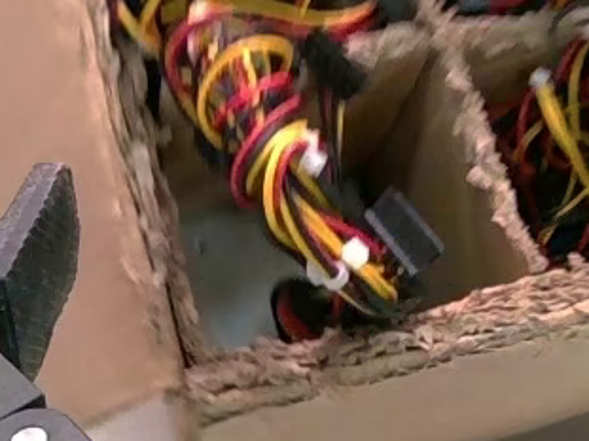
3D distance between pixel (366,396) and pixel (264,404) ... 3cm
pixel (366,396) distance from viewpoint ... 20cm
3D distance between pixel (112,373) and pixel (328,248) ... 6cm
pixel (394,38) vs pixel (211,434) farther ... pixel (394,38)
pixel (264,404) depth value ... 19cm
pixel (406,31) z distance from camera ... 25cm
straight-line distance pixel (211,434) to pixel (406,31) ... 13cm
